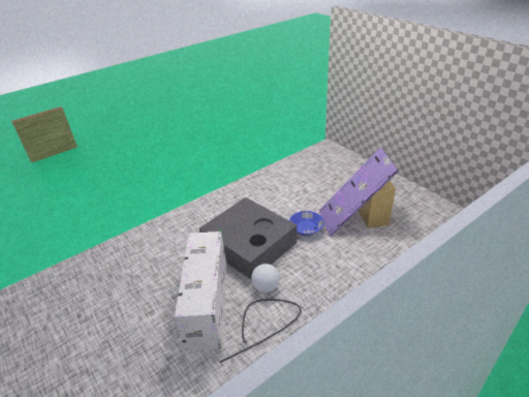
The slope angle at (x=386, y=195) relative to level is 89°.
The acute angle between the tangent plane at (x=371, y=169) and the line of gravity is 40°.
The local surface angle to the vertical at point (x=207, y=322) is 0°.
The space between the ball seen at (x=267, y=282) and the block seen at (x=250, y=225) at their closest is 0.8 centimetres.
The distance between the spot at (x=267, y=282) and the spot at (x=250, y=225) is 18.8 centimetres.
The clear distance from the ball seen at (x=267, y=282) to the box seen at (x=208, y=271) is 6.7 centimetres.
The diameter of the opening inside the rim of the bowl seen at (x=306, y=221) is 9.1 centimetres.
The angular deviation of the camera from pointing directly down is 53°.
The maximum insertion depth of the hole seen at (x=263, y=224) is 1.1 centimetres.
